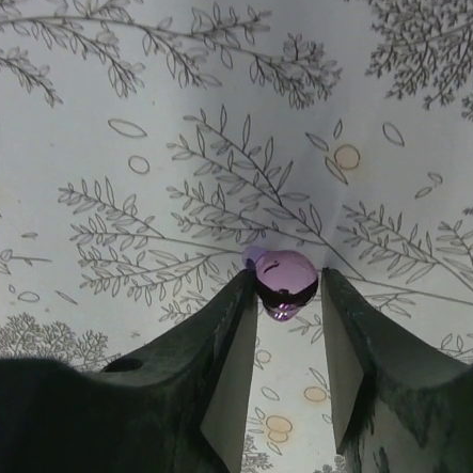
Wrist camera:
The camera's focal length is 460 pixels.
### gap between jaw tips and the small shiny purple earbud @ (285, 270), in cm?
approx. 0.5 cm

